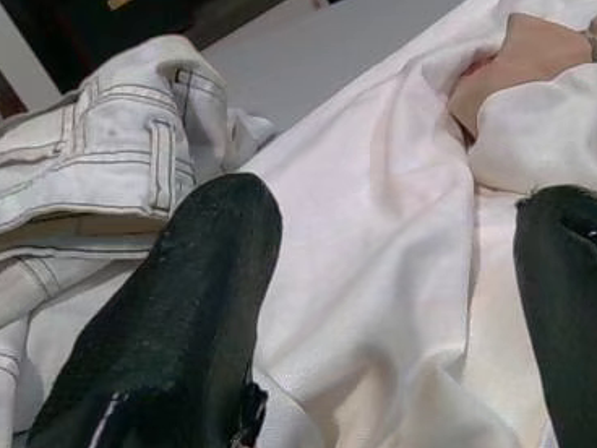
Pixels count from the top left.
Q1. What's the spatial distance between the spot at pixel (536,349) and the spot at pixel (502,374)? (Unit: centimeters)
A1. Roughly 11.0 centimeters

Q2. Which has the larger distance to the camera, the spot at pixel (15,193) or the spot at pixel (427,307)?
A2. The spot at pixel (15,193)

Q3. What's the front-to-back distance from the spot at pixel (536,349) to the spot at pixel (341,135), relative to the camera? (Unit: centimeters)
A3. Roughly 20.7 centimeters

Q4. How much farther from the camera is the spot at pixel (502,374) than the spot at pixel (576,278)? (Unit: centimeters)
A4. Roughly 11.9 centimeters

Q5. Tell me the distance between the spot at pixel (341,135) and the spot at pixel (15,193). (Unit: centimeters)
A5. Roughly 16.9 centimeters

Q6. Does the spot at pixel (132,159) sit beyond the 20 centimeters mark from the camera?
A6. Yes

